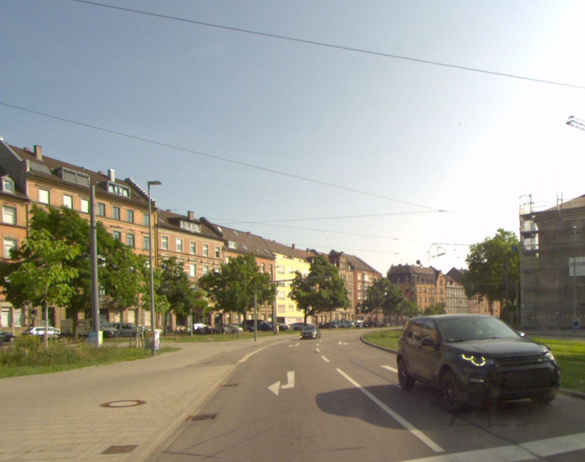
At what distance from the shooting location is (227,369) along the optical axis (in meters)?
15.5

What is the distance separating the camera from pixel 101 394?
10192 mm

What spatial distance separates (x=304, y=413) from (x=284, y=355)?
14647 millimetres

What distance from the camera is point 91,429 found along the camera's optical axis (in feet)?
22.5

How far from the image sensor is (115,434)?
6501mm

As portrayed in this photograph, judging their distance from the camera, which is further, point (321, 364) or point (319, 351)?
point (319, 351)

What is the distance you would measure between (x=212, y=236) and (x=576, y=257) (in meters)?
55.4

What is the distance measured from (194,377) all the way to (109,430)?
665 centimetres

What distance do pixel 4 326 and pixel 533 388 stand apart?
5655 centimetres

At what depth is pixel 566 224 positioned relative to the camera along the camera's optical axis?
128 ft

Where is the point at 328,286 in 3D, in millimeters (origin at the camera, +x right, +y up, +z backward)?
(6244, -8916, -67314)

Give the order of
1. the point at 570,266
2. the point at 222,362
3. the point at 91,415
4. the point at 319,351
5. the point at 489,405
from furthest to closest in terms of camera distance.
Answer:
the point at 570,266 > the point at 319,351 > the point at 222,362 > the point at 91,415 > the point at 489,405

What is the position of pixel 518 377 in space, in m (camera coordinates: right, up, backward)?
(3.39, -2.11, -5.42)

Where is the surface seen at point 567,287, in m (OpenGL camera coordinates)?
(27.98, -5.18, -37.66)

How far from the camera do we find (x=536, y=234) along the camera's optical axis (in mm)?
41240

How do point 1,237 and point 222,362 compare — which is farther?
point 1,237

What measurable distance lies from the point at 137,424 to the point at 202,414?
127 cm

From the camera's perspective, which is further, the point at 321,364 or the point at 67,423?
the point at 321,364

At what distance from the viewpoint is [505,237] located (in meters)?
70.1

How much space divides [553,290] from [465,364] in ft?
139

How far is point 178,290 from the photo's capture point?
47.7 meters

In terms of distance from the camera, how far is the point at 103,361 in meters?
18.5

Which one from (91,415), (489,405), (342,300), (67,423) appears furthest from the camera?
(342,300)
